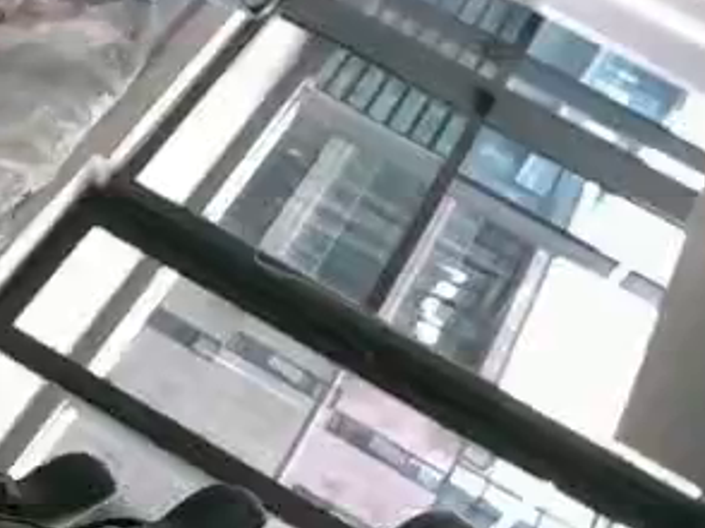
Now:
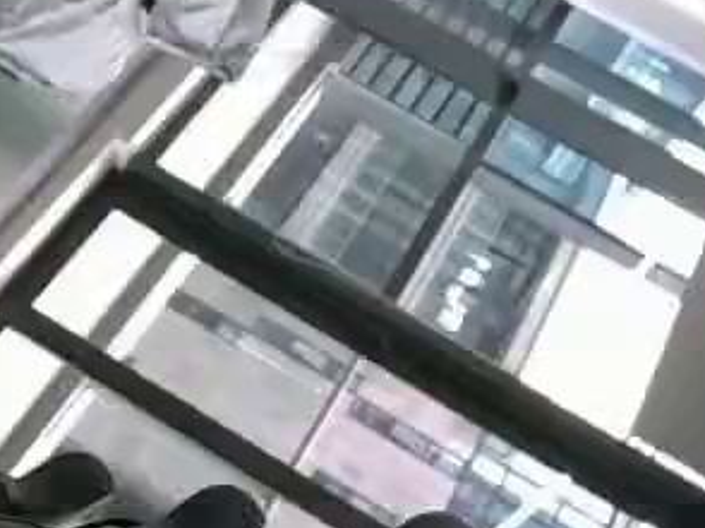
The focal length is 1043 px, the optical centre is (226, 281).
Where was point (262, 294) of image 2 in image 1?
[243, 307]
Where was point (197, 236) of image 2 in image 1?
[177, 251]
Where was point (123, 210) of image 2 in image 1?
[103, 226]
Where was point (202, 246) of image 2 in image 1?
[182, 260]
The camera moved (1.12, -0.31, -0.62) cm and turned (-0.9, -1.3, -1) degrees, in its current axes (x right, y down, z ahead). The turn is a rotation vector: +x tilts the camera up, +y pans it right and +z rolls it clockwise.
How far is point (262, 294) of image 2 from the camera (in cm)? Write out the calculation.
Same point in image 1: (243, 307)
Lens distortion: small
Without the rotation = (243, 307) rotated by (0.9, 1.3, 1) degrees = (266, 291)
Parallax in x = 266 - 262 = 4 px, too small to triangulate
Depth ≈ 358.3 cm
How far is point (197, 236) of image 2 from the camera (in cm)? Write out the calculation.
Same point in image 1: (177, 251)
Lens distortion: small
Without the rotation = (177, 251) rotated by (0.9, 1.3, 1) degrees = (201, 234)
Parallax in x = 201 - 197 = 4 px, too small to triangulate
Depth ≈ 361.1 cm
